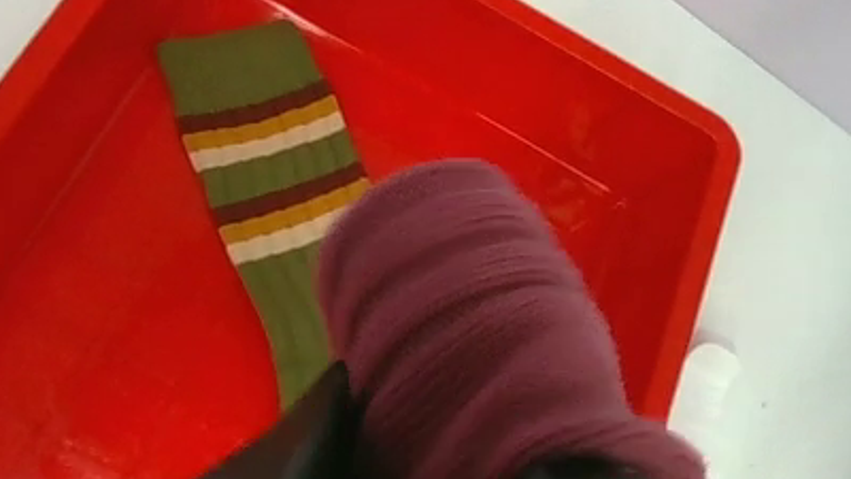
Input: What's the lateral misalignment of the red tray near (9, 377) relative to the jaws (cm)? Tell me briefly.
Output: Should be 17.1 centimetres to the left.
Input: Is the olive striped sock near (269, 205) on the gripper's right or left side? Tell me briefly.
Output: Confirmed: left.
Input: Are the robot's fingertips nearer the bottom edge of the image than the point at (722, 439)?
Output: No.
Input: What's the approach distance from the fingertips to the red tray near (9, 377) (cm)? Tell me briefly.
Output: Close to 10.5 centimetres.
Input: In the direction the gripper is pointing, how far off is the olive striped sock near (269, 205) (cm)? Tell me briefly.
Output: I'd say 19.3 centimetres.
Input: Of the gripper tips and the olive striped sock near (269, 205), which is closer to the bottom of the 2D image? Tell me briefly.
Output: The gripper tips are nearer the bottom of the 2D image than the olive striped sock near (269, 205).
